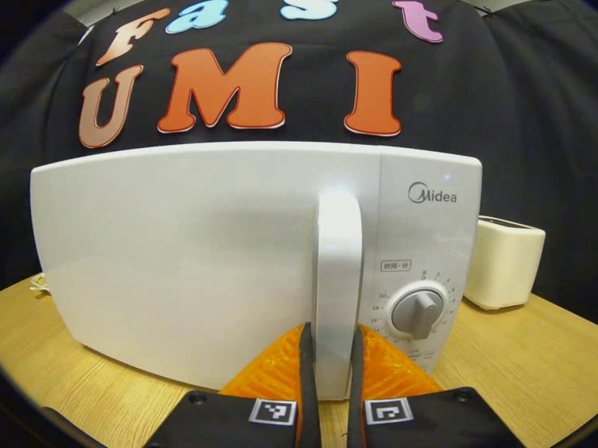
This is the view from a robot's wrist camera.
Query: What's the distance to pixel (181, 52) from the camera position?
(1) 545 millimetres
(2) 890 millimetres
Result: (1) 545 millimetres
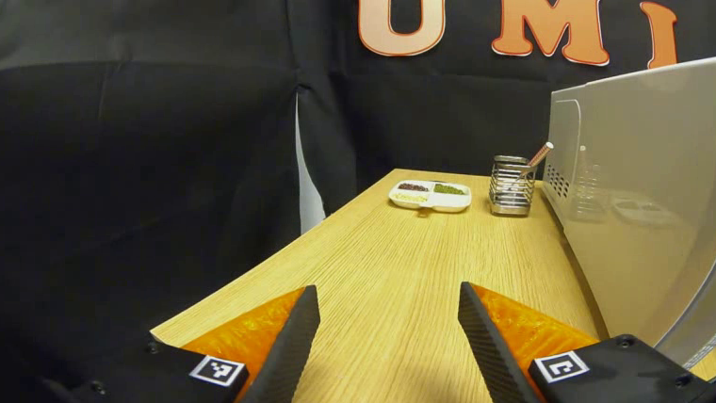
Query: What's the distance to pixel (224, 99) from the camera position?
(1) 358 millimetres
(2) 1243 millimetres
(3) 2316 millimetres
(4) 667 millimetres
Result: (4) 667 millimetres
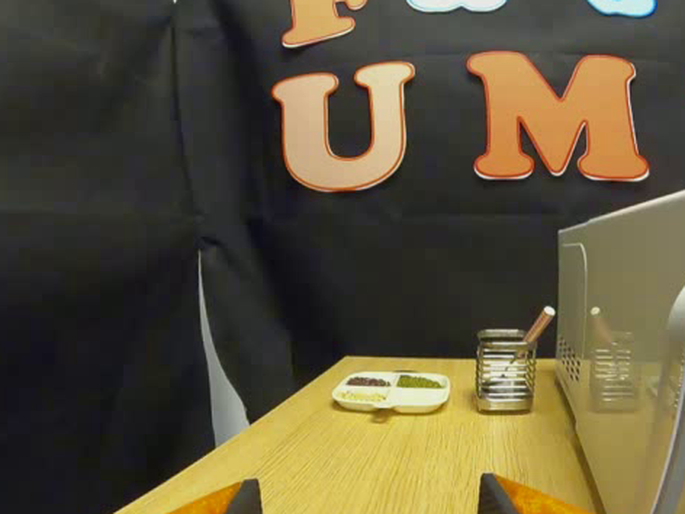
Query: What's the distance to pixel (211, 378) from the camera position?
(1) 1841 millimetres
(2) 1036 millimetres
(3) 3271 millimetres
Result: (2) 1036 millimetres
